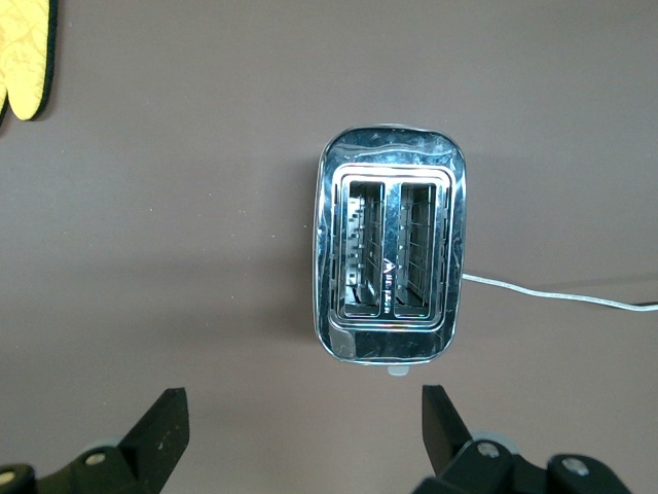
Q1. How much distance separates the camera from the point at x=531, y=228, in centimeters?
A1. It's roughly 59.0 centimeters from the lens.

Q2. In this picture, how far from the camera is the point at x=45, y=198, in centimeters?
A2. Looks like 57.1 centimeters.

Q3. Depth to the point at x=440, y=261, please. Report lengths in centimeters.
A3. Roughly 42.1 centimeters from the viewpoint.

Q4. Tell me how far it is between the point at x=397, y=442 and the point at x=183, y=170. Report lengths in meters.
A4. 0.526 meters

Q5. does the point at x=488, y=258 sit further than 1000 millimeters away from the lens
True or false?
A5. false

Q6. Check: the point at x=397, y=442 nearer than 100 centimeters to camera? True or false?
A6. true

